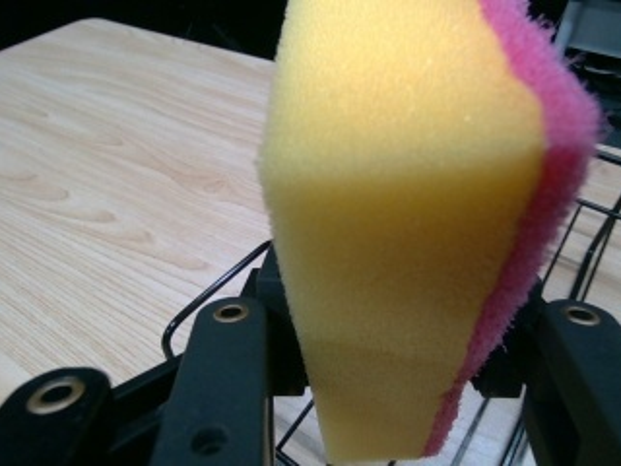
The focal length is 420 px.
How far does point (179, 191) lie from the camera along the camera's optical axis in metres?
0.307

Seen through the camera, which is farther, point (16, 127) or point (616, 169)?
point (16, 127)

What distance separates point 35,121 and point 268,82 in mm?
209

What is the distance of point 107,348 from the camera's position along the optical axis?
0.736ft

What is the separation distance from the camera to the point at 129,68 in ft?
1.485

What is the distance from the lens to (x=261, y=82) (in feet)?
1.344

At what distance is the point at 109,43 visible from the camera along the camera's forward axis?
1.643ft

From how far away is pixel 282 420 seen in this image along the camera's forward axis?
0.188m

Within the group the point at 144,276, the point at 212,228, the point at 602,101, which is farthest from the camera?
the point at 602,101

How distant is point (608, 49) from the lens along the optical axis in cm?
116.0

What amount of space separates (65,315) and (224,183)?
12.7cm

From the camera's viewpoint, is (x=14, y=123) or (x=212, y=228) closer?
(x=212, y=228)

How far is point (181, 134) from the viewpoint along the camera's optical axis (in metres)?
0.358

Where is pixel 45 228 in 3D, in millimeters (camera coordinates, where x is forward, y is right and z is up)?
(294, -174, 3)

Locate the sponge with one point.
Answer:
(402, 212)

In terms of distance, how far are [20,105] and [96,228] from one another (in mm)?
215

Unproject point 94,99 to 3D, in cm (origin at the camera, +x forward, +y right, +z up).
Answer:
(41.2, -20.2, 12.5)

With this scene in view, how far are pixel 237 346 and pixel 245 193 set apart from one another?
0.785 ft
